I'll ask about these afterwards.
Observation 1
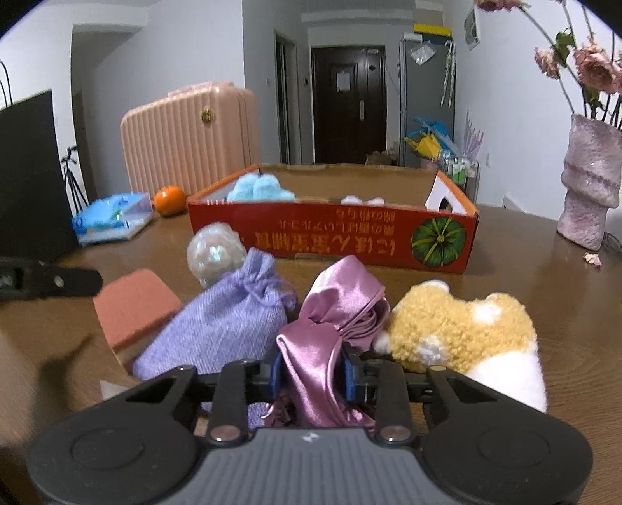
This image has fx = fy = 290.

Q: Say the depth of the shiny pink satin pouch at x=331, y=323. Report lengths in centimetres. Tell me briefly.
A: Approximately 14.3 centimeters.
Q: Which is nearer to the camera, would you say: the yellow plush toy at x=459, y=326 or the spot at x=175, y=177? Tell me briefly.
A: Should be the yellow plush toy at x=459, y=326.
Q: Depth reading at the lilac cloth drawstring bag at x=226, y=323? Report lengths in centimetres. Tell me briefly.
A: 17.5 centimeters or so.
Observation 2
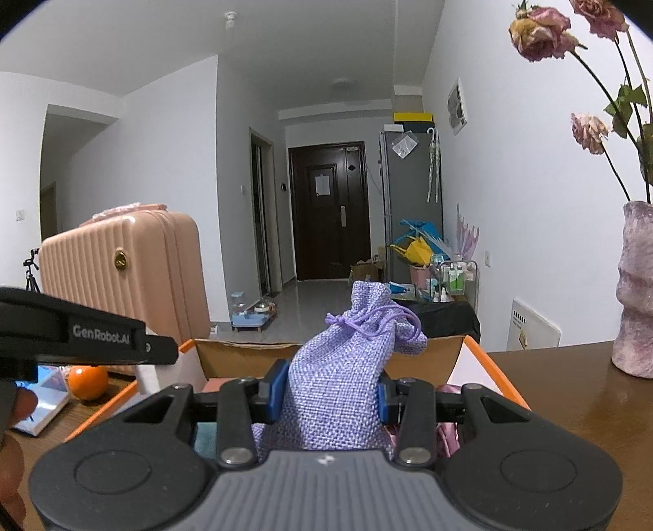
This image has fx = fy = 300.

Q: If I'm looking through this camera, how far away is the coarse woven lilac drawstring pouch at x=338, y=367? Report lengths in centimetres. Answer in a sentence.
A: That's 11.9 centimeters.
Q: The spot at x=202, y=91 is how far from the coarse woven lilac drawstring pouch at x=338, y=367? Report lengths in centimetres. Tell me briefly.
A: Roughly 304.5 centimeters in a straight line.
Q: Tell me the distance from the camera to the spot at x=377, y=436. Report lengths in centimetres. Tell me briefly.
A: Depth: 10.1 centimeters.
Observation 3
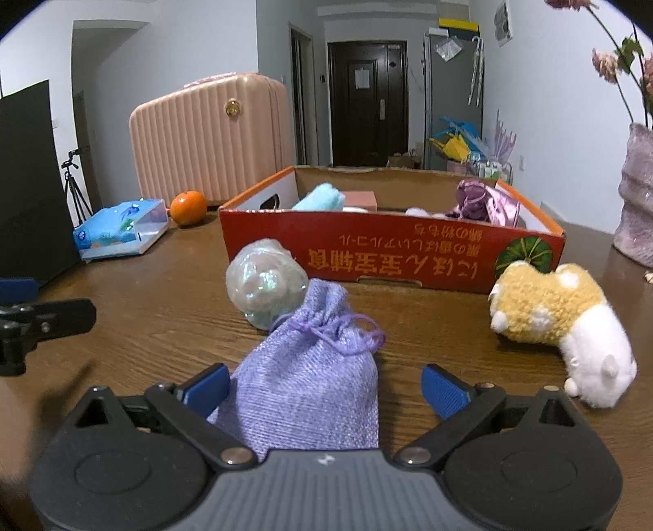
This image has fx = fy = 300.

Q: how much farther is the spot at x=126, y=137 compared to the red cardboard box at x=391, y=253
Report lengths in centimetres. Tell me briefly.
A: 238.6 centimeters behind.
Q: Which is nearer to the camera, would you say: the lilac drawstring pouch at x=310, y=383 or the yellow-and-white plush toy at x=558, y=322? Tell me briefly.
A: Should be the lilac drawstring pouch.
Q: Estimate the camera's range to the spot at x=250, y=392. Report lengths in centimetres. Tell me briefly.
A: Depth: 12.3 centimeters.
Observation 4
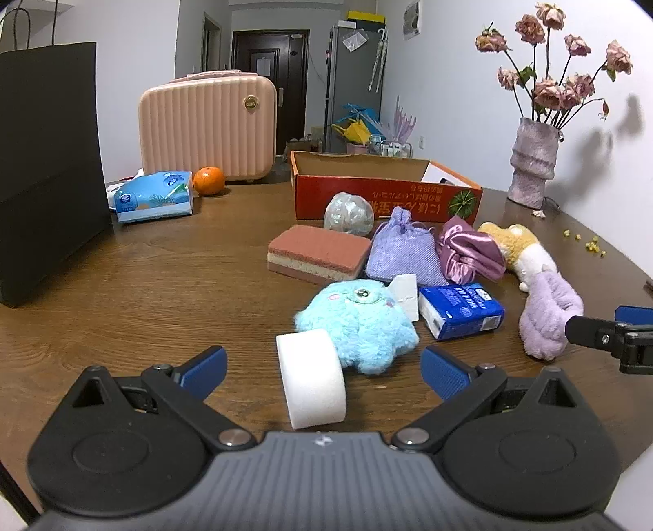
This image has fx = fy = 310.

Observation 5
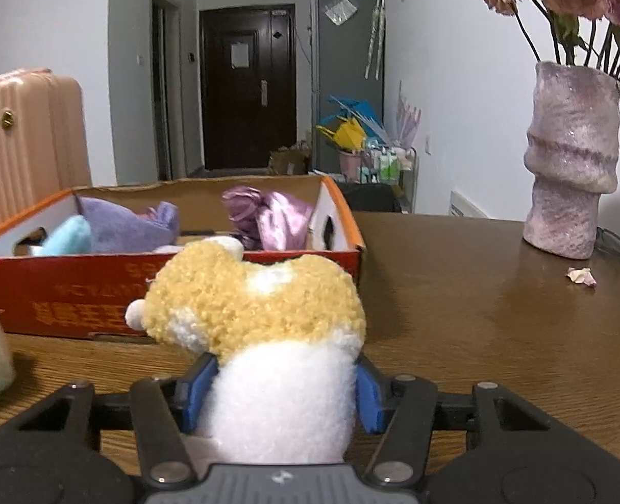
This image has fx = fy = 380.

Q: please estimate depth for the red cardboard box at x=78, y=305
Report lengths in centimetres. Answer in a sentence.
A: It's roughly 22.4 centimeters from the lens.
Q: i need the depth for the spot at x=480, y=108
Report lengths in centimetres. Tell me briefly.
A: 110.4 centimeters or so.
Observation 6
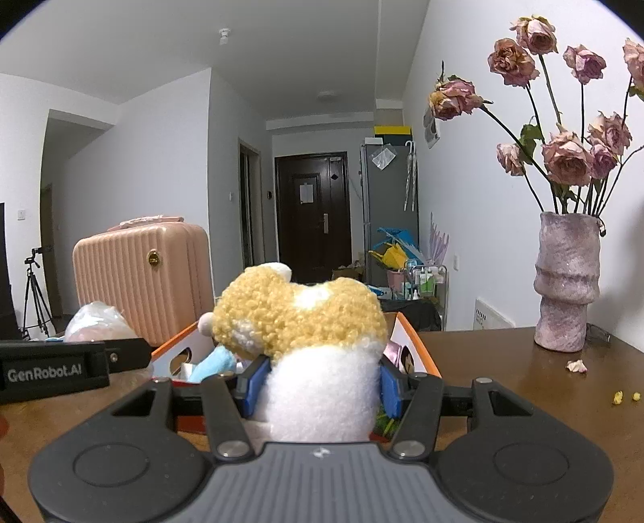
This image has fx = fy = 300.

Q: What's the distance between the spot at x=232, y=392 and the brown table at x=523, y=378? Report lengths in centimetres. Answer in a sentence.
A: They're about 41.3 centimeters apart.
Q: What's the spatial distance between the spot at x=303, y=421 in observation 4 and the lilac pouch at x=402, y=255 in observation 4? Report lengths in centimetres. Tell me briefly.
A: Estimated: 20.7 centimeters.
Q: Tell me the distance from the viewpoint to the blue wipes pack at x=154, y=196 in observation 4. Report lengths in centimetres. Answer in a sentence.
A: The blue wipes pack at x=154, y=196 in observation 4 sits about 42.0 centimeters away.
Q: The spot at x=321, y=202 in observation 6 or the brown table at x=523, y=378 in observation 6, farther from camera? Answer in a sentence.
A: The spot at x=321, y=202 in observation 6, it's more distant.
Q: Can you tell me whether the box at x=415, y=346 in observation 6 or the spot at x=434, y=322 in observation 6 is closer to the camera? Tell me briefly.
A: Should be the box at x=415, y=346 in observation 6.
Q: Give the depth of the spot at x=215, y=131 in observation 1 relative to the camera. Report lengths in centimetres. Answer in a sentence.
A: It's about 45.2 centimeters away.
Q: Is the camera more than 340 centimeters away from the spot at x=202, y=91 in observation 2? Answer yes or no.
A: No.
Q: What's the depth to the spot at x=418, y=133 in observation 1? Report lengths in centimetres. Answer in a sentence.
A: The spot at x=418, y=133 in observation 1 sits about 228.7 centimeters away.
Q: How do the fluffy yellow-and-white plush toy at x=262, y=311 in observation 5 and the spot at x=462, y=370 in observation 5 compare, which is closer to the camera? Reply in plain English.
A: Going with the fluffy yellow-and-white plush toy at x=262, y=311 in observation 5.
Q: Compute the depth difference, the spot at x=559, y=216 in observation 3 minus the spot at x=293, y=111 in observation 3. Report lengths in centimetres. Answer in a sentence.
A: That's about -205.2 centimeters.
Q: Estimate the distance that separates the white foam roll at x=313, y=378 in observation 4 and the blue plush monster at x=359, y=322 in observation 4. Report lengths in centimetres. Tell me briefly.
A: Approximately 8.1 centimeters.
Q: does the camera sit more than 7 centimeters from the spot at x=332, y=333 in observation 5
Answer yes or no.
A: Yes.
